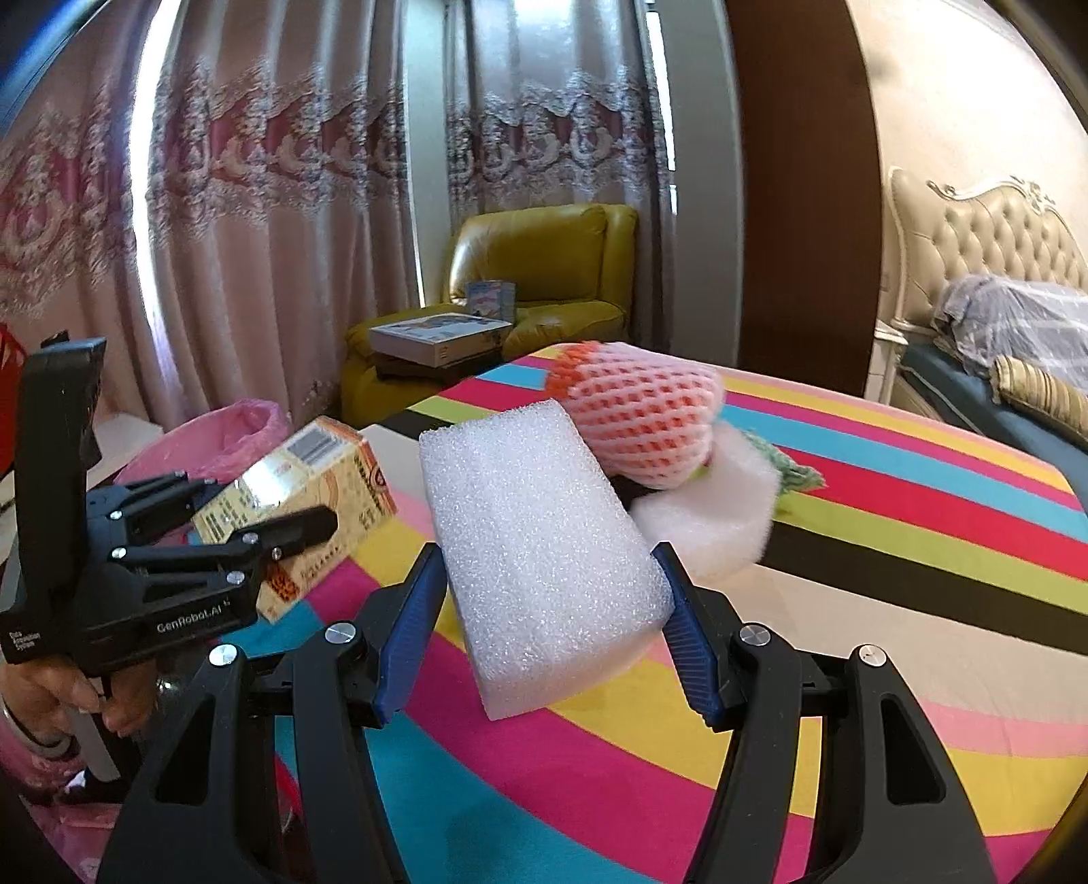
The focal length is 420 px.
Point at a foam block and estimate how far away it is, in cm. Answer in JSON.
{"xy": [561, 590], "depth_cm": 10.0}
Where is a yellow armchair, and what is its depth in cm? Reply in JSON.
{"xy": [568, 259], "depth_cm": 148.4}
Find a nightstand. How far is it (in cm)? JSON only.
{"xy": [889, 345], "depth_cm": 120.4}
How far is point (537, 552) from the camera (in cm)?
10.7
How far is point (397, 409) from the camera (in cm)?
119.6
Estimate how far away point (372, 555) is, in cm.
24.9
